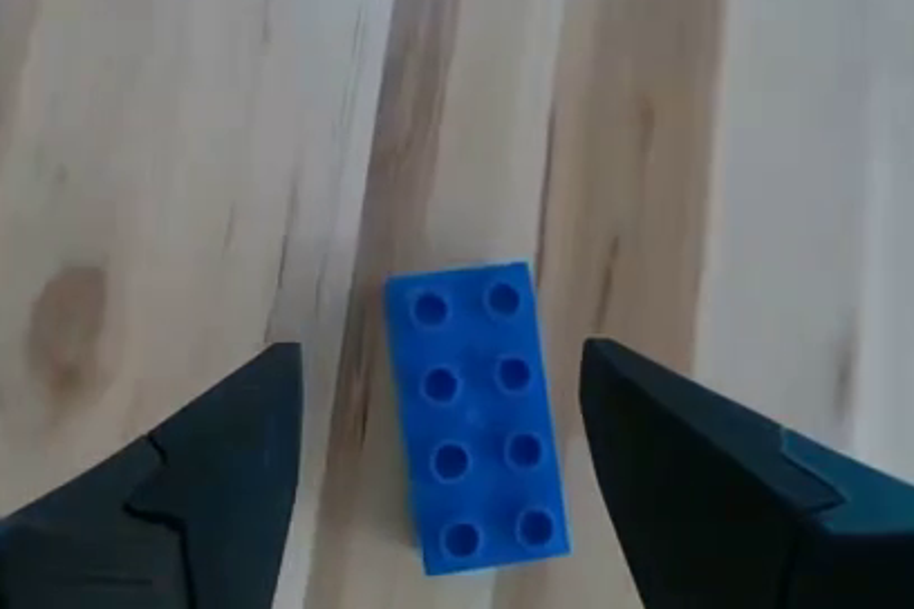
Still short of the blue brick after the jaws advance 2.3 centimeters straight ahead?
[1] No [2] Yes
Answer:
2
To center the blue brick on the gripper's axis, what sideways and vertical motion is required?
[1] 1.1 centimeters right; 3.6 centimeters down [2] 1.1 centimeters right; 3.6 centimeters up
Answer:
1
